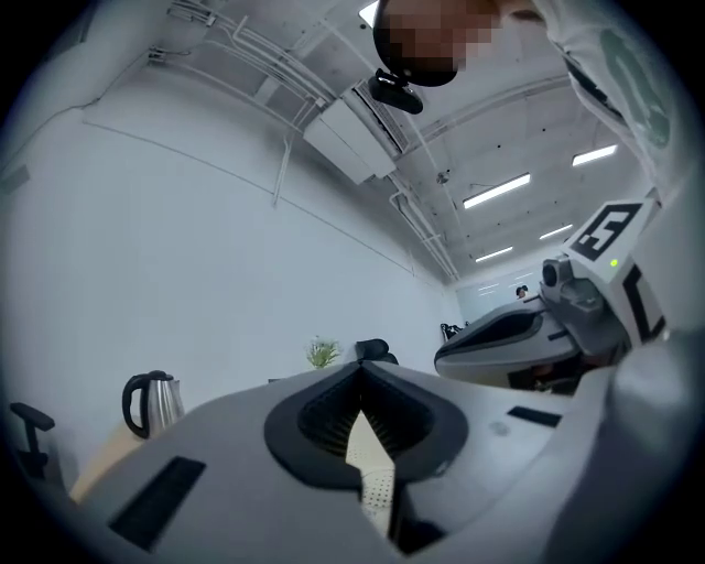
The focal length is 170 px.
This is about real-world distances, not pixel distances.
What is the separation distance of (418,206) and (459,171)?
1233mm

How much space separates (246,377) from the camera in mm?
673

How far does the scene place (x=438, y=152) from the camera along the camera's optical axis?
2.06 meters

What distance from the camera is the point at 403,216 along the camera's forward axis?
92.33 inches

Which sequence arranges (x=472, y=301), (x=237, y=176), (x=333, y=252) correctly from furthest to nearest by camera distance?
(x=472, y=301), (x=333, y=252), (x=237, y=176)

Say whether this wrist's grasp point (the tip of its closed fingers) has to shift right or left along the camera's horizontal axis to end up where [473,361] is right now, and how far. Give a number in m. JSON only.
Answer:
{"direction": "right", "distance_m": 0.084}

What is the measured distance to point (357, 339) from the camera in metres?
1.38

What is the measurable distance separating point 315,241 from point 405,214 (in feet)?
5.14

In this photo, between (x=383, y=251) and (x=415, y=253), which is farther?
(x=415, y=253)

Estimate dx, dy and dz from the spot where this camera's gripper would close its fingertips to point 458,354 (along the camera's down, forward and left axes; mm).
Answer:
(9, 14, -83)

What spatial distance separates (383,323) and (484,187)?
11.191 ft

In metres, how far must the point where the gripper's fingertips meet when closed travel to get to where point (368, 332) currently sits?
1.48

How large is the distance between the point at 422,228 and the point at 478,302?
385.7 cm

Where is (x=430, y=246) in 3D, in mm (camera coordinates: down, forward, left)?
(-719, 3123, -1515)

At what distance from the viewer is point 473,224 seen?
12.257 feet

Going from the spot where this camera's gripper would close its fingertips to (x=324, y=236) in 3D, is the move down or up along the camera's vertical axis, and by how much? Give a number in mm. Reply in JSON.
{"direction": "up", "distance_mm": 459}

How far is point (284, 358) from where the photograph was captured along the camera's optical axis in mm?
864

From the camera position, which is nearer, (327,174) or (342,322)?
(342,322)

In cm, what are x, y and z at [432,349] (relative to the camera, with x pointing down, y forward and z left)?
(121.0, 268.8, -138.8)

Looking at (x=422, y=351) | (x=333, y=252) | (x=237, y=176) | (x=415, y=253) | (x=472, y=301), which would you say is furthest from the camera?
(x=472, y=301)

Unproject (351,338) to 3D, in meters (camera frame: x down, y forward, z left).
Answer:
(0.469, 1.330, 0.020)

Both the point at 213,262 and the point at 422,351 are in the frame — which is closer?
the point at 213,262

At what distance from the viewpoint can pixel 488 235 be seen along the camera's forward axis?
4.12 metres

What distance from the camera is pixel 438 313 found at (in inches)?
140.70

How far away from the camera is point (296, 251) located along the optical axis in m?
1.16

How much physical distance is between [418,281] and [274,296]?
8.663ft

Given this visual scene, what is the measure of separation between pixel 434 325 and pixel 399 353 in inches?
66.01
